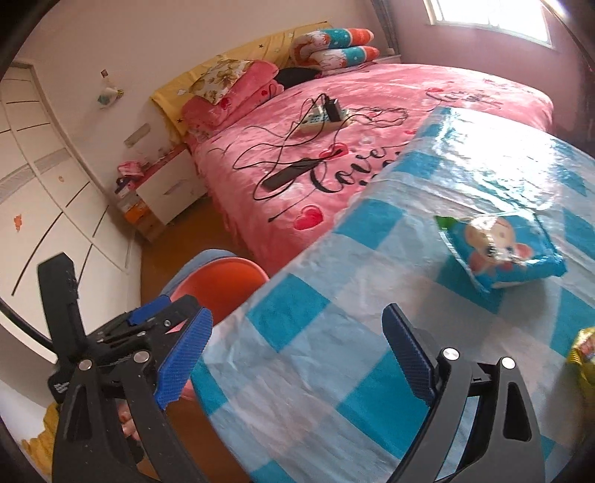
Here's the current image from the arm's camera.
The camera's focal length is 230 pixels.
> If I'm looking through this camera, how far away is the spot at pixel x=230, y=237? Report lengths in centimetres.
126.4 cm
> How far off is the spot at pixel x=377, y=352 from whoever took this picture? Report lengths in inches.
5.1 in
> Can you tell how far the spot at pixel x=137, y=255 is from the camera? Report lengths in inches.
59.6 in
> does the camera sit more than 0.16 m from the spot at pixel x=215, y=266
yes
